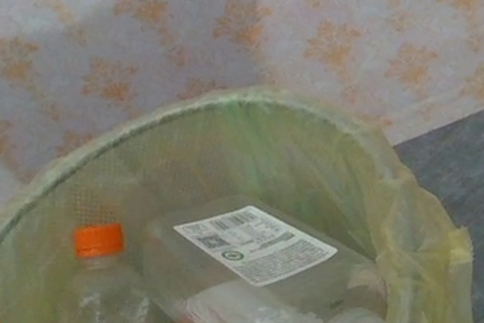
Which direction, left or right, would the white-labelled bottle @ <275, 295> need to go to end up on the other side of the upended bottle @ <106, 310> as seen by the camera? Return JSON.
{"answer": "left"}
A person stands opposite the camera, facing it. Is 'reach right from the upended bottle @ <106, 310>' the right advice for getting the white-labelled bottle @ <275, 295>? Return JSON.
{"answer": "no"}
